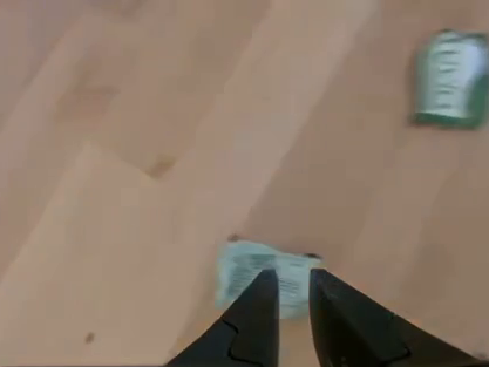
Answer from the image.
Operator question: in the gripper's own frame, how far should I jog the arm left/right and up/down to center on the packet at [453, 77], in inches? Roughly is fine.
You'd move 3 in right and 2 in up.
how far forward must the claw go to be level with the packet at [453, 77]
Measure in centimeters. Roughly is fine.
Roughly 9 cm ahead of the tips.
